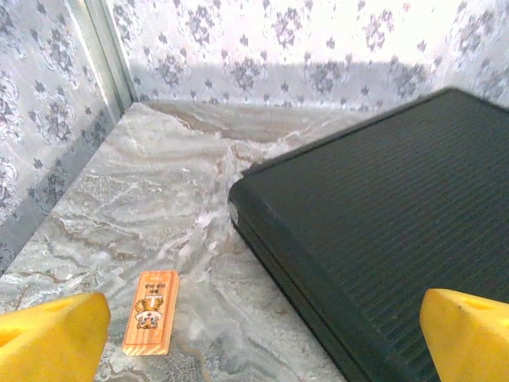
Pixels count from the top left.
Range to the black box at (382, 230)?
21.2 centimetres
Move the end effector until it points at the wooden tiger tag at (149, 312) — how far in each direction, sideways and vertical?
8.3 centimetres to the left, 10.9 centimetres down
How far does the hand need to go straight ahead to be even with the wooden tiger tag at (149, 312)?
10.0 centimetres
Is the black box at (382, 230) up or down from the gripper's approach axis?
down
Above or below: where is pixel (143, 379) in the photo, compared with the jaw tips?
below
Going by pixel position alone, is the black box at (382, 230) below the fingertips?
no
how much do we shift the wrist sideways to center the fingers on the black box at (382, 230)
8.2 centimetres to the right
